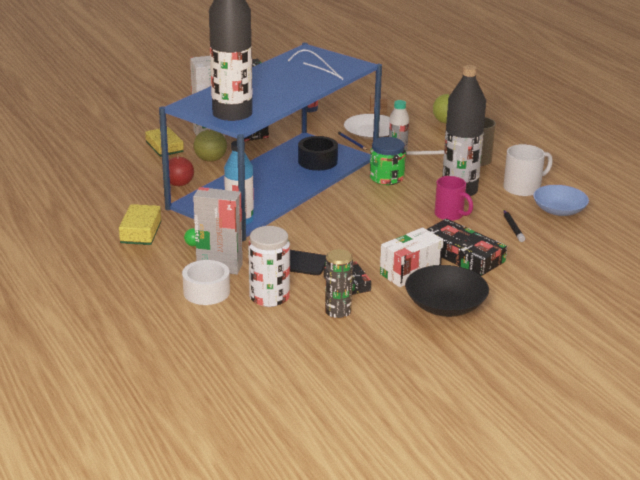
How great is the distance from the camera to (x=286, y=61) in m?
2.77

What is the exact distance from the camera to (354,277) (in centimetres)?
235.8

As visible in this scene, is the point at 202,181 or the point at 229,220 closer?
the point at 229,220

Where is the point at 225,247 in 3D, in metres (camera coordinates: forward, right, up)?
(2.381, -0.196, -0.016)

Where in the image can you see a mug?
(451, 198)

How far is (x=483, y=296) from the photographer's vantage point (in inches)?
90.28

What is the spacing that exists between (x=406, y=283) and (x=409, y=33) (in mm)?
1573

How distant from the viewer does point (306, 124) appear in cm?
298.7

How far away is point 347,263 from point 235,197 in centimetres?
28.9

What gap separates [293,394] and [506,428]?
1.252ft

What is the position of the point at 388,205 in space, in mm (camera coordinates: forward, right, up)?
(2682, 160, 81)

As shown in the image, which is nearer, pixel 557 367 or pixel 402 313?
pixel 557 367

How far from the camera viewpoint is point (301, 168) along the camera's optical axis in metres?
2.82

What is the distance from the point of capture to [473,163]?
105.61 inches

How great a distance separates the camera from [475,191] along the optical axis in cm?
273.2

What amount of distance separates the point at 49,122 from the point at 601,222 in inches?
57.39

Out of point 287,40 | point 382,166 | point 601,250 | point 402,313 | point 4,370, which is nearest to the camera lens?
point 4,370

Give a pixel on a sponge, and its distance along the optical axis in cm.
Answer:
(155, 141), 289.4 cm

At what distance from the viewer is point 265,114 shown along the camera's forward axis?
2502 millimetres
